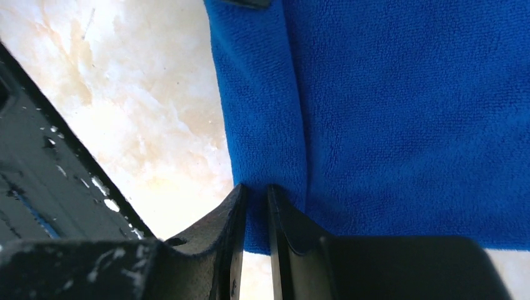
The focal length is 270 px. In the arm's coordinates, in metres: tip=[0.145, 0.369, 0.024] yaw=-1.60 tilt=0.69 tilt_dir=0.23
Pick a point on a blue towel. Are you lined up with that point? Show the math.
Blue towel: at (374, 87)
Going straight down, the gripper lands at: (258, 189)
Error right in the image ≈ 0.055 m
Error up in the image ≈ 0.055 m
Image right, in the arm's axes = (cos(yaw), sin(yaw)) = (cos(-1.60), sin(-1.60)) = (-0.029, -1.000)
Image up, in the arm's axes = (-sin(yaw), cos(yaw)) = (1.000, -0.029)
Move = error right * image right + error up * image up = 0.055 * (-0.029, -1.000) + 0.055 * (1.000, -0.029) = (0.053, -0.057) m
Goal = tip + move = (0.145, 0.369) + (0.053, -0.057) = (0.198, 0.312) m
Length of the move = sqrt(0.053^2 + (-0.057)^2) = 0.078 m
Lined up (within 0.02 m)? 0.078 >= 0.02, so no
